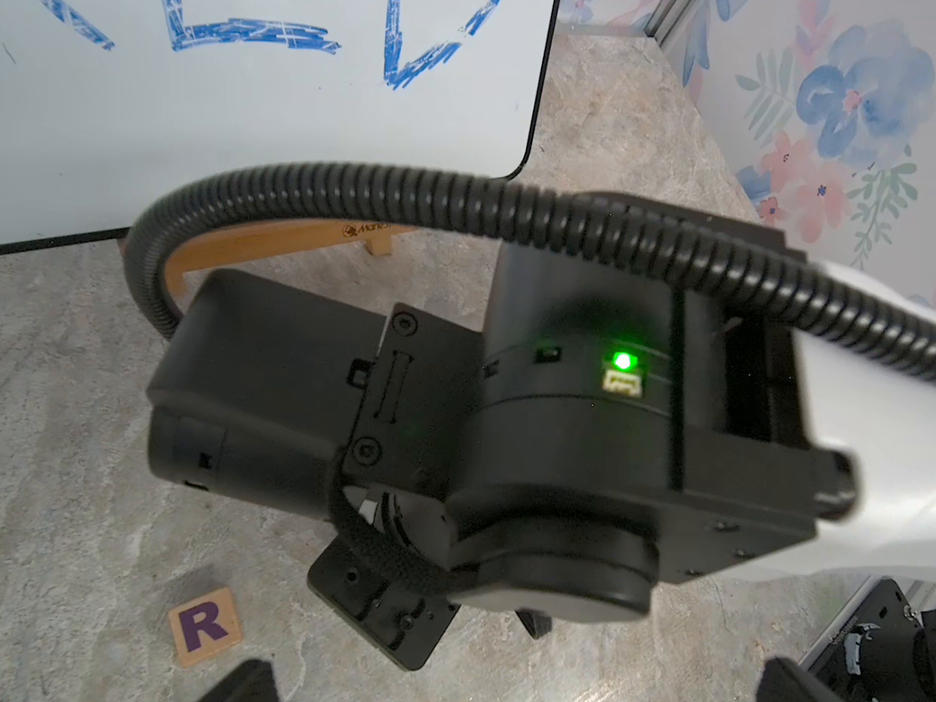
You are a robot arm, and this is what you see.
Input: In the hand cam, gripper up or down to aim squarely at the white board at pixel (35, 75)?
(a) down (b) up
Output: (b)
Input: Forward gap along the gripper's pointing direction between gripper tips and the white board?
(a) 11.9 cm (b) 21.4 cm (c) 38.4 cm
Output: (b)
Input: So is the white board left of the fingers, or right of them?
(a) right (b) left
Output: (b)
